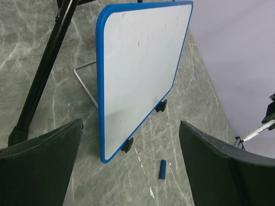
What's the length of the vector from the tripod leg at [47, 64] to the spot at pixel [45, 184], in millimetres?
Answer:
Estimated: 134 mm.
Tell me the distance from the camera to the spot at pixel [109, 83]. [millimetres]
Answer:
Its depth is about 179 mm.
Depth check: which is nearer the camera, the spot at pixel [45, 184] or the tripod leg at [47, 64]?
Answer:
The spot at pixel [45, 184] is the nearer one.
